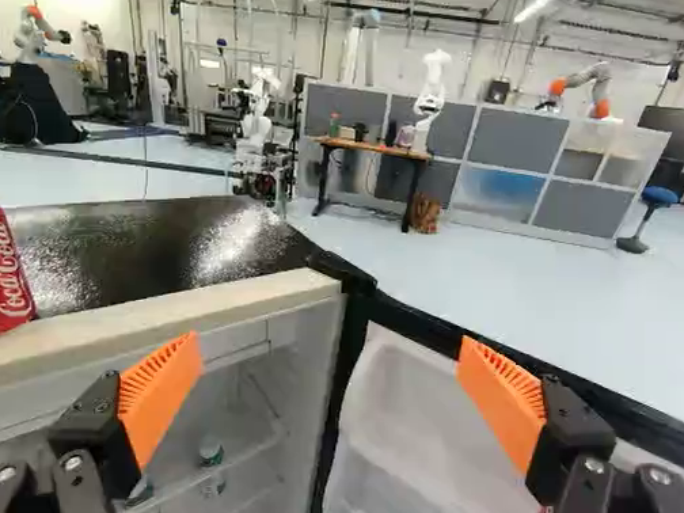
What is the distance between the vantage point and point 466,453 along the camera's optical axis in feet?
1.243

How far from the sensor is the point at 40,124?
4.317 m

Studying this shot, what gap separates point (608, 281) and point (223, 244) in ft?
10.833

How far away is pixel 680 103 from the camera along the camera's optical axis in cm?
687.5

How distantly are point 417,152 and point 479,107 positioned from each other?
816mm

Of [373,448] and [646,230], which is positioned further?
[646,230]

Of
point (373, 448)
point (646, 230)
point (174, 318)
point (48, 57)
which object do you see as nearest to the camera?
point (174, 318)

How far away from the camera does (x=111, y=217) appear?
49.1 centimetres

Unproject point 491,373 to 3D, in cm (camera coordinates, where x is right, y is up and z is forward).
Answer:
(6.8, -5.3, 14.7)

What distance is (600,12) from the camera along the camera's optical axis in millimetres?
6611

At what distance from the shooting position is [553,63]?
23.358 feet

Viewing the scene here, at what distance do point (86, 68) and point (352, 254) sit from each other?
24.058ft

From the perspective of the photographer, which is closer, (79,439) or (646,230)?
(79,439)

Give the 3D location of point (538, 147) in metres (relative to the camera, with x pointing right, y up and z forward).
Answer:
(1.889, 1.054, 3.234)

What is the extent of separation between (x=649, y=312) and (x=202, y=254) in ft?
10.018

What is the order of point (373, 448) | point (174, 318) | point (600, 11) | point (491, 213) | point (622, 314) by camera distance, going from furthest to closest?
point (600, 11)
point (491, 213)
point (622, 314)
point (373, 448)
point (174, 318)

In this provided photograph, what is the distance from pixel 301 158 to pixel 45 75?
3.824m

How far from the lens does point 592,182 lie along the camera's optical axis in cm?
328.4

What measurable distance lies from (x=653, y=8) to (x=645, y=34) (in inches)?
19.80

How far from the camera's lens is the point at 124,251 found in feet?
1.315

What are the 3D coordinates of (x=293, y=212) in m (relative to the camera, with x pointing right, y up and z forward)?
(-0.493, 0.441, 3.277)

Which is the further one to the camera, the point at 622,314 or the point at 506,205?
the point at 506,205

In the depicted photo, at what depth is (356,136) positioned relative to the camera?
3161 mm
